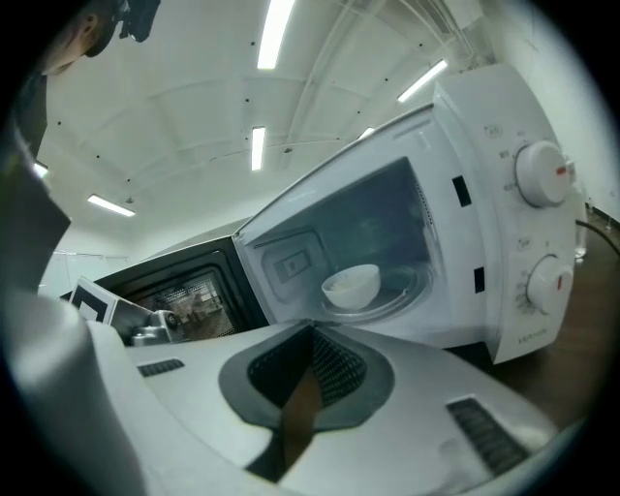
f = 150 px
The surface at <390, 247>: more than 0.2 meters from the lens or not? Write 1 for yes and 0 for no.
1
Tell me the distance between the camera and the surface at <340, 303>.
0.213 meters
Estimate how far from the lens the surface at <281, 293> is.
0.314 meters
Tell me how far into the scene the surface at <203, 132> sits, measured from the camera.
2.014 meters
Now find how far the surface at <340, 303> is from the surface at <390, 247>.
0.241 meters
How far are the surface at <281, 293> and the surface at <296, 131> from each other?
3.796 meters
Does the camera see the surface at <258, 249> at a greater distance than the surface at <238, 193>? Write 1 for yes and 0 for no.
0
